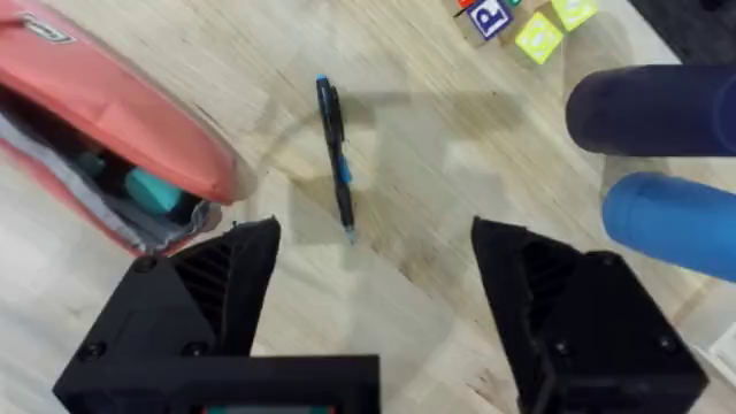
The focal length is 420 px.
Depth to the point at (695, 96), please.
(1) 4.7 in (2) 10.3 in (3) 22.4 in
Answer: 2
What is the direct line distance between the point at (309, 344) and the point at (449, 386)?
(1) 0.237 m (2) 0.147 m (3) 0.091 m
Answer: 2
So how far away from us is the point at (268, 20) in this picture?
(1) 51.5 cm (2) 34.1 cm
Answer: 2
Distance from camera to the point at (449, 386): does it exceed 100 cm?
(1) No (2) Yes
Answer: 1
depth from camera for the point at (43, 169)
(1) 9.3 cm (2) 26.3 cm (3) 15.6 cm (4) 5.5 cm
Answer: 2
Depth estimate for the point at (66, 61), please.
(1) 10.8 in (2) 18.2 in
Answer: 1
